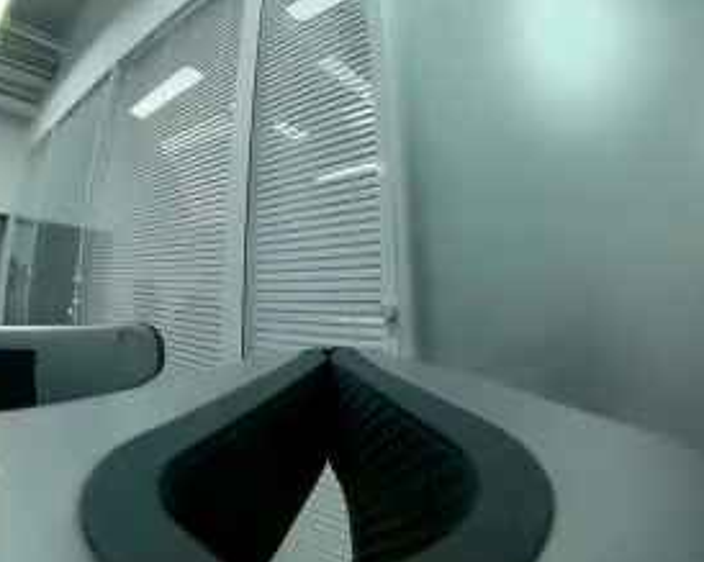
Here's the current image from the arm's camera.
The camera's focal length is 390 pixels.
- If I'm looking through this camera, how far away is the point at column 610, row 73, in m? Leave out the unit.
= 0.449
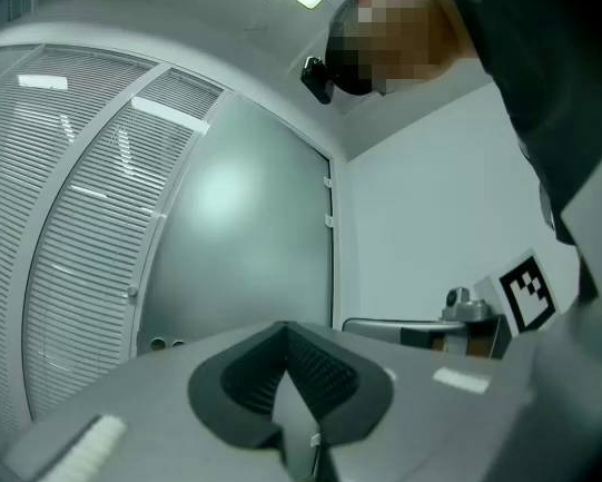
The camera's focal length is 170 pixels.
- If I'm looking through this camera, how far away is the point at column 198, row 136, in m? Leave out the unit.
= 0.583
